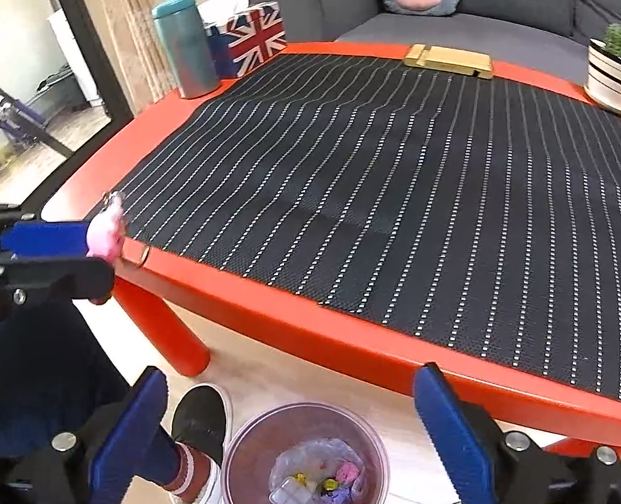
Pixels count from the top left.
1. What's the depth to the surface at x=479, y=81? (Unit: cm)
It's 40.1cm away.
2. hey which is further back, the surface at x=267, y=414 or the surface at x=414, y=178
The surface at x=267, y=414, I'd say.
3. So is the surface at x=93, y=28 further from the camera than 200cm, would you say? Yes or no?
No.
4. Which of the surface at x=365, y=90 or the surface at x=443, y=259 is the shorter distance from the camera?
The surface at x=443, y=259 is closer to the camera.
